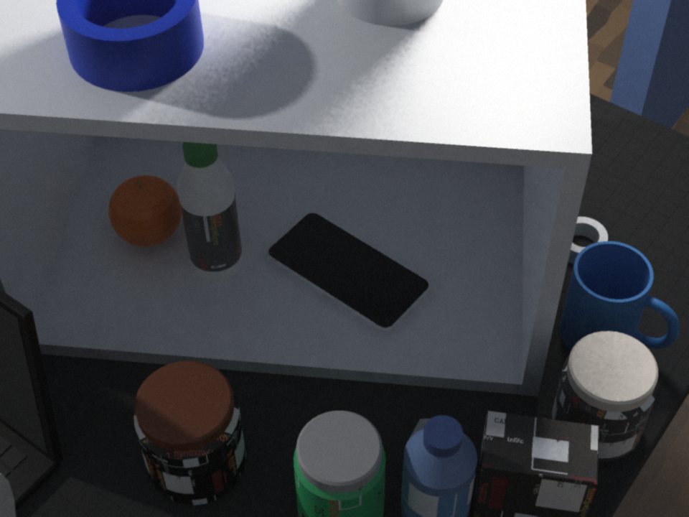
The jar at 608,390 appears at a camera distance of 92.9 cm.
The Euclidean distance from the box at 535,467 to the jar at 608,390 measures 9.5 cm.
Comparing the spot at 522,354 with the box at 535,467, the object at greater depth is the spot at 522,354.
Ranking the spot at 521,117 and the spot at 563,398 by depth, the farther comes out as the spot at 563,398.
